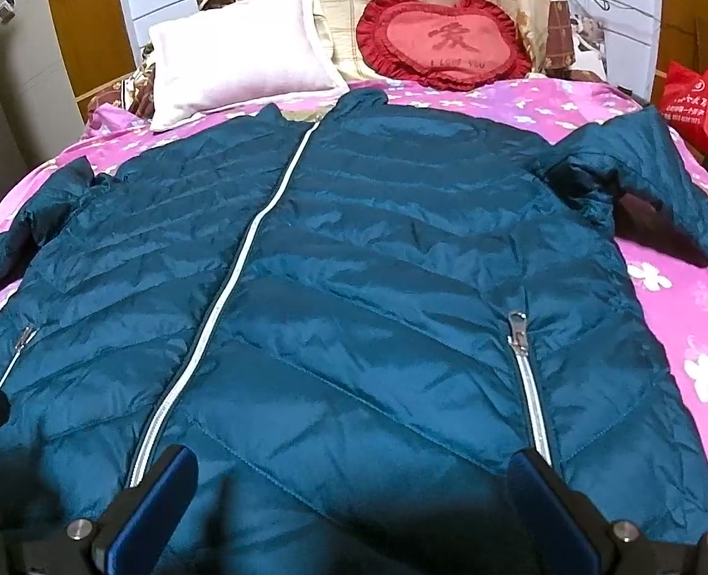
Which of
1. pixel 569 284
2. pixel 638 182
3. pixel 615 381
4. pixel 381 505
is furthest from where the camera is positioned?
pixel 638 182

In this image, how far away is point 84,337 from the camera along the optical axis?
0.648 feet

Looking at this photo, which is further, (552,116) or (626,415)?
(552,116)

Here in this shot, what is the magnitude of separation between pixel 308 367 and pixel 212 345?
62 millimetres

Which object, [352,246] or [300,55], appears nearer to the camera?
[352,246]

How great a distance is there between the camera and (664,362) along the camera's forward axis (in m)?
0.153

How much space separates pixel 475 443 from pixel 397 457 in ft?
0.109

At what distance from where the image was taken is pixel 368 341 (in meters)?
0.175

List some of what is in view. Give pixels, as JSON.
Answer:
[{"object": "red bag", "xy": [704, 101]}]

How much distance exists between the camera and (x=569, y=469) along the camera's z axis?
0.407ft

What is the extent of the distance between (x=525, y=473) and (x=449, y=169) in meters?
0.287

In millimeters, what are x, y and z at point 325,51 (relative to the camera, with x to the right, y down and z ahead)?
(-63, -566, 761)

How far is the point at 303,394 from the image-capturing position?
0.155 metres

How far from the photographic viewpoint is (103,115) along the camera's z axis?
72.7 centimetres

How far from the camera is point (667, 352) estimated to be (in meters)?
0.187

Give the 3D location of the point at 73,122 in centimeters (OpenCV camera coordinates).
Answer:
(-116.1, -75.5, 114.7)

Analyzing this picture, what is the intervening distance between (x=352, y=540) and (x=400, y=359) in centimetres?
8.2

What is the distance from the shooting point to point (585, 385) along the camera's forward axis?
5.90 inches
